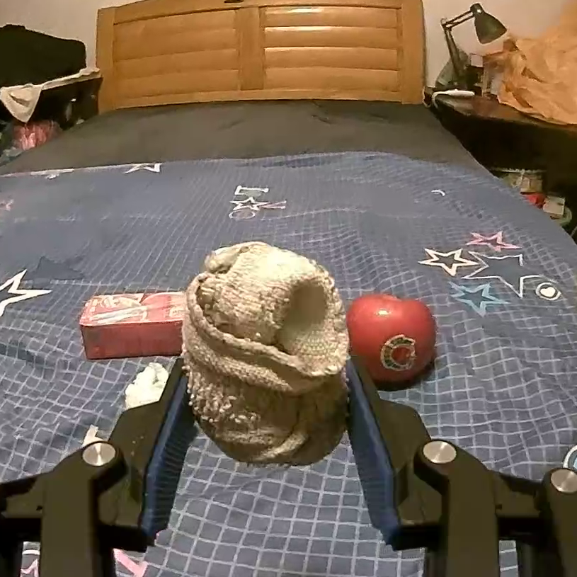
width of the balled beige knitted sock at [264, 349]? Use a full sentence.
The physical width of the balled beige knitted sock at [264, 349] comes out to 1.6 inches.
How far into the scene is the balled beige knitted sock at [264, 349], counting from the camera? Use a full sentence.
The picture puts the balled beige knitted sock at [264, 349] at a depth of 3.9 inches.
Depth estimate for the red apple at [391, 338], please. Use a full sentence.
Seen from the camera, the red apple at [391, 338] lies at a depth of 12.6 inches.
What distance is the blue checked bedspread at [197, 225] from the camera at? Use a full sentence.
The distance between the lens and the blue checked bedspread at [197, 225] is 26.0 inches.
